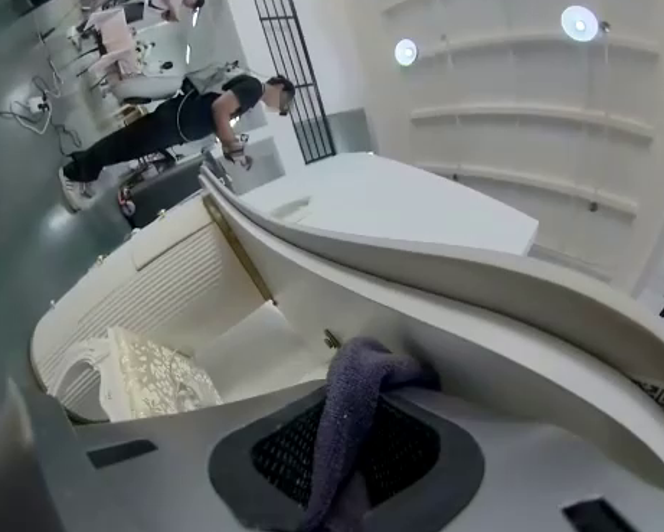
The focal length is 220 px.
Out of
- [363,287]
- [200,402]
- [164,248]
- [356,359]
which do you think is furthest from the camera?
[164,248]

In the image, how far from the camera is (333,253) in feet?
0.467

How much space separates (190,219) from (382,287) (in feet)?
1.890

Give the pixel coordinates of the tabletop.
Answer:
(399, 221)

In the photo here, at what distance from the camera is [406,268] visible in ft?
0.295

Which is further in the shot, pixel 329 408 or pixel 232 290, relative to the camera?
pixel 232 290

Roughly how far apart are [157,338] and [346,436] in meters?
0.584

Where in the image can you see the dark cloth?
[355, 408]

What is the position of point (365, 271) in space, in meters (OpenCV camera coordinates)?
(0.018, 0.003, 0.119)

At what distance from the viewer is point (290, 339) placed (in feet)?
2.528

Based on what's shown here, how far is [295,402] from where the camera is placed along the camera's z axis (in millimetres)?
77

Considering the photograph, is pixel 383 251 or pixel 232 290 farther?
pixel 232 290

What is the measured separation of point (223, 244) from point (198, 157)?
7.404 feet

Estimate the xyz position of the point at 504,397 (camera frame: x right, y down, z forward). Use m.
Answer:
(0.063, 0.048, 0.057)

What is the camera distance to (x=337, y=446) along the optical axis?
70mm

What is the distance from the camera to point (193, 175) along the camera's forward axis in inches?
80.23

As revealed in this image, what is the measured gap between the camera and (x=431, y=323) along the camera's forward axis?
0.073 m

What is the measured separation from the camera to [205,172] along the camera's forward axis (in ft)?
1.672

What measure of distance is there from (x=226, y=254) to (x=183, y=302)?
157 mm
